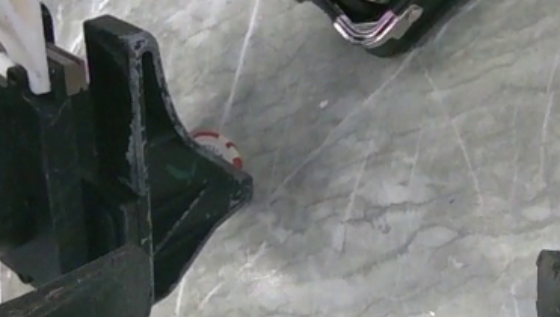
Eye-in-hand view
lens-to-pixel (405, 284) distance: 25.5 centimeters
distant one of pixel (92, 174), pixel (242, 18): pixel (242, 18)
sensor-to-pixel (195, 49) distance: 32.6 centimeters
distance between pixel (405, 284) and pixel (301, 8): 13.0 centimeters
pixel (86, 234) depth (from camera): 21.5 centimeters
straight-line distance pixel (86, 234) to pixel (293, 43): 12.9 centimeters
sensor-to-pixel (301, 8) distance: 29.6 centimeters
